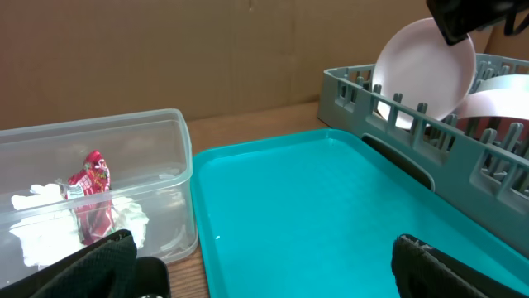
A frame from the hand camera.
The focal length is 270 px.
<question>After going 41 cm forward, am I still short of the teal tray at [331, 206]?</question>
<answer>No.</answer>
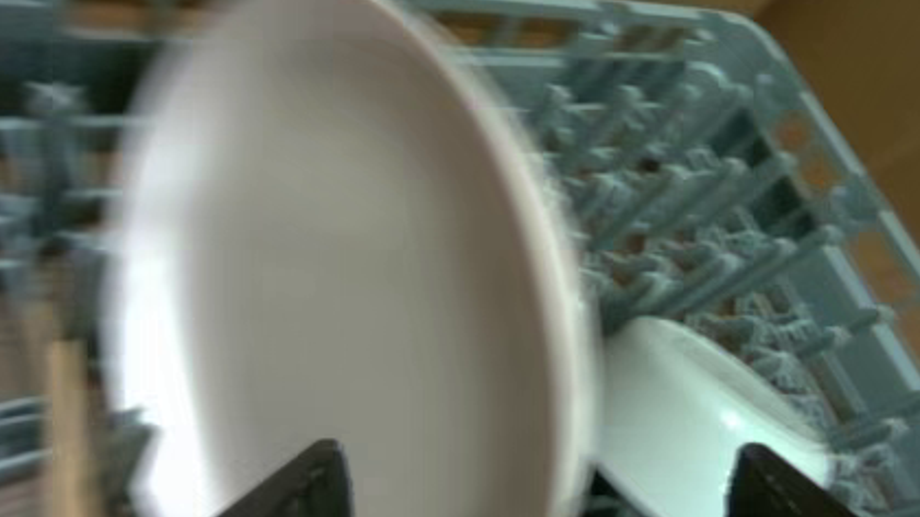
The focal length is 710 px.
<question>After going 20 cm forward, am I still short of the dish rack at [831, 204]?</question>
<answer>Yes.</answer>
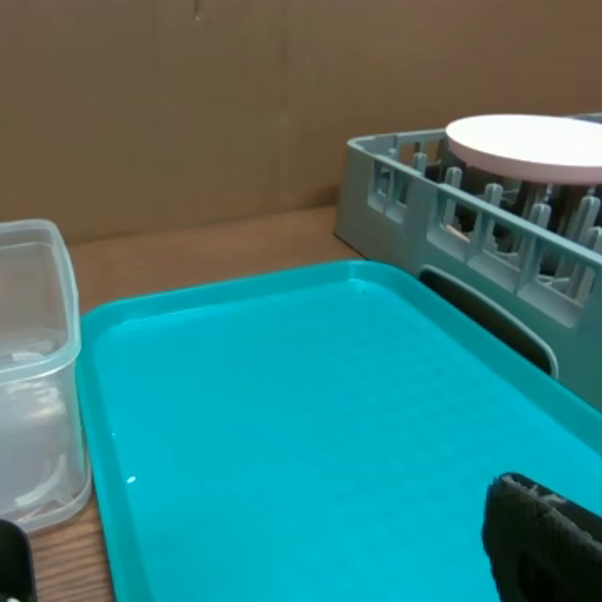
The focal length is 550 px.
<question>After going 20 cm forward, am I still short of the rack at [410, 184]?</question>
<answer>Yes.</answer>
